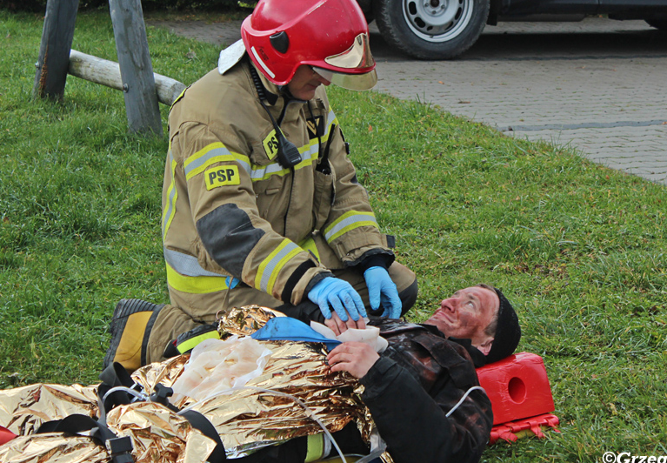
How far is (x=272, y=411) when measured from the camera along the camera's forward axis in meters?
5.03

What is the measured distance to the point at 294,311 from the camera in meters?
5.89

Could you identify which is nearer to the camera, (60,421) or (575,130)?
(60,421)

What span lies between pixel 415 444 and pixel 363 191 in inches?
87.7

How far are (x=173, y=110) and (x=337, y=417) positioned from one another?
149 cm

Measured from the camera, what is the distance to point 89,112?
13.0 m

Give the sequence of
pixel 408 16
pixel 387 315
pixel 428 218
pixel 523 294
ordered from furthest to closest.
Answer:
pixel 408 16 > pixel 428 218 > pixel 523 294 > pixel 387 315

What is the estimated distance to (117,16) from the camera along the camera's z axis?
11.6 metres

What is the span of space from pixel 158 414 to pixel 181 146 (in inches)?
54.7

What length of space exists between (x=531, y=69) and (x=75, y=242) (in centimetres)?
976

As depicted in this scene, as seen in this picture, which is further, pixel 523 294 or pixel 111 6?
pixel 111 6

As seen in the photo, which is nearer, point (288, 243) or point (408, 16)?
point (288, 243)

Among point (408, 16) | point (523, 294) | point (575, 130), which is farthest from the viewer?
point (408, 16)

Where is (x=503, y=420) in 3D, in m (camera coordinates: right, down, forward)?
(0.66, 0.74, 6.01)

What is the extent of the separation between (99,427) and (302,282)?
42.3 inches

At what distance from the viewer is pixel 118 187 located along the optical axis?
10.3m

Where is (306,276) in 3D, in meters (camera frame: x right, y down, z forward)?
(-0.10, 0.16, 5.47)

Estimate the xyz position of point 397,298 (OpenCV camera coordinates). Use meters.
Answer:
(0.28, 0.29, 6.67)

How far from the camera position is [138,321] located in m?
6.42

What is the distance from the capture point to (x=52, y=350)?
7.00 metres

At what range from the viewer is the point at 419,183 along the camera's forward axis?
36.8 feet

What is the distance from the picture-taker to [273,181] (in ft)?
20.0

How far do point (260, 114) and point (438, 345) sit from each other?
3.67 feet
